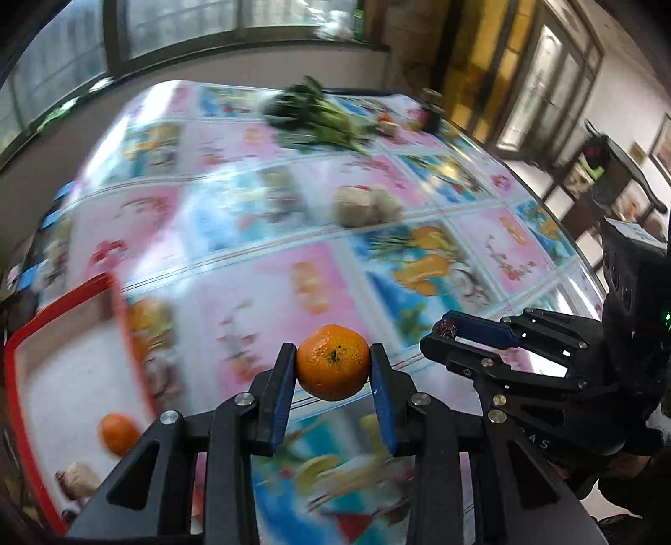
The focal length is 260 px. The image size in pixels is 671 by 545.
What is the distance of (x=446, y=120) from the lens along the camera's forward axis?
498 mm

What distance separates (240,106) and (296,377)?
0.489m

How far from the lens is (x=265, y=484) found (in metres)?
0.134

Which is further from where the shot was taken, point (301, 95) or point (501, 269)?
point (301, 95)

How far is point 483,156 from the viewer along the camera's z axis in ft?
1.360

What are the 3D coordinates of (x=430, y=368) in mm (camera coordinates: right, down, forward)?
(80, 70, 194)

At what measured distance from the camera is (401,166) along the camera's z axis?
34.9cm

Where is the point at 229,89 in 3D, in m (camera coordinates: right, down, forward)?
(-0.214, -0.399, 0.390)

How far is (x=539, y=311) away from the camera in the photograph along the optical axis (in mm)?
146

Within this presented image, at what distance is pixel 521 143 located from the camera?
6.763 ft

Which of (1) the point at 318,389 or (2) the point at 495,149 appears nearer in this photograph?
(1) the point at 318,389

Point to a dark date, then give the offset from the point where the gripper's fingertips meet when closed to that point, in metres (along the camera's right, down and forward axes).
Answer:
(446, 328), offset (0.077, -0.004, 0.032)

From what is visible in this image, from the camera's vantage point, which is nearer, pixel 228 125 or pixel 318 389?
pixel 318 389

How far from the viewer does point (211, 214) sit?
0.259m

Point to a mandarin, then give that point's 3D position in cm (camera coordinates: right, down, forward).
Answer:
[334,362], at (0.0, 3.3, 10.4)

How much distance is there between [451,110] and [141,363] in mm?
1596

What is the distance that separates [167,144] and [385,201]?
1.055ft

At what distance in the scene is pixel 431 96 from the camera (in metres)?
0.386

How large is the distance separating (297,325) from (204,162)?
0.893 feet

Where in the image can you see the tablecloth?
[252,273]
